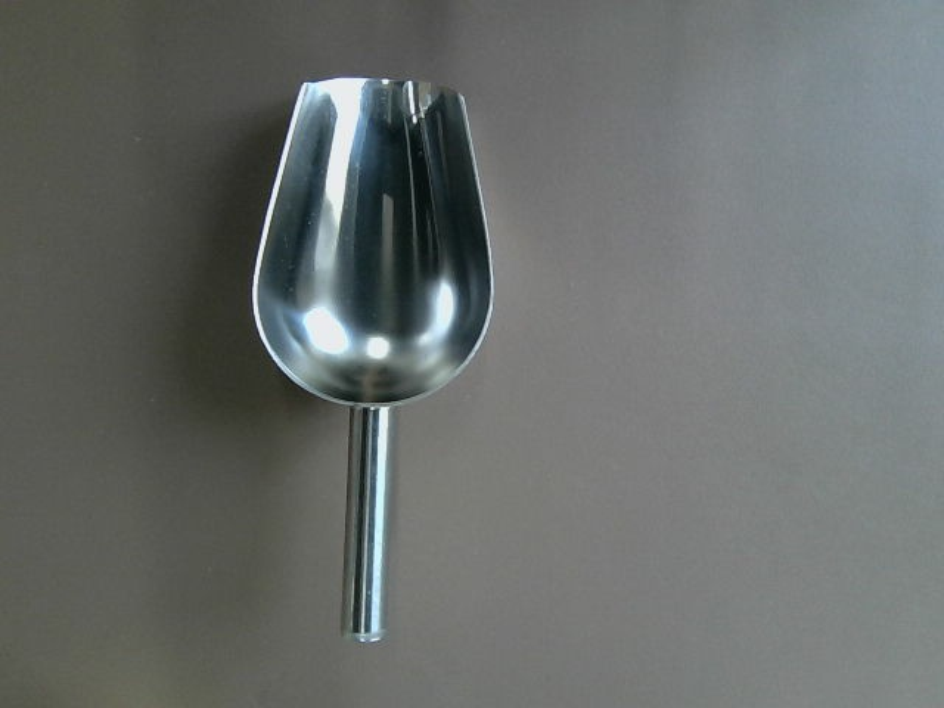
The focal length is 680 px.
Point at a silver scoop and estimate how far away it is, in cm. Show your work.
Pixel: (373, 304)
Edges: (260, 334), (456, 375)
Span in pixels = sqrt((456 - 260)^2 + (375 - 334)^2) = 200 px
Real span ≈ 8.0 cm
Distance from the camera = focal length * real span / span in pixels = 680 * 8.0 / 200 = 27.2 cm
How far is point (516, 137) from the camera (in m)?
0.313
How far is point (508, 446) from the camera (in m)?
0.326
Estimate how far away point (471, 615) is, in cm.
33.2
